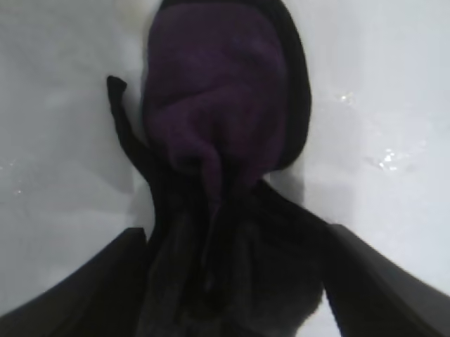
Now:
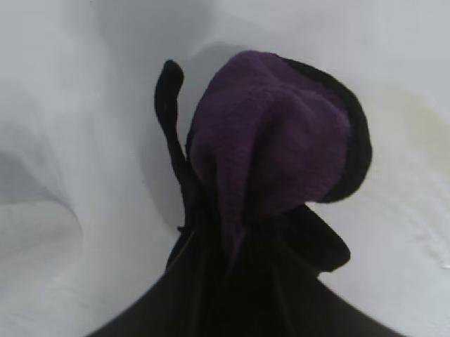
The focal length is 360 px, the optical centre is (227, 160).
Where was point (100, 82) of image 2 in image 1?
out of view
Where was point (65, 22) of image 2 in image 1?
out of view
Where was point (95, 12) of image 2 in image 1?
out of view
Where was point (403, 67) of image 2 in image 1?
out of view
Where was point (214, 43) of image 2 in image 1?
out of view
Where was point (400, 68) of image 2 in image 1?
out of view
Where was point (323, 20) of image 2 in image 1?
out of view
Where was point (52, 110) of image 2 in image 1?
out of view
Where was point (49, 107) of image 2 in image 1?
out of view
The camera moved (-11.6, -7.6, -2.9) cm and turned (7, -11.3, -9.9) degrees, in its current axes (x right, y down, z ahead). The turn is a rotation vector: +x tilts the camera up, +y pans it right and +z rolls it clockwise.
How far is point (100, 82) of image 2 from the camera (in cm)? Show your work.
Match in image 1: out of view, so can't triangulate
Depth ≈ 24.4 cm
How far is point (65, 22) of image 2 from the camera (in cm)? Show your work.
Match in image 1: out of view, so can't triangulate
Depth ≈ 24.6 cm
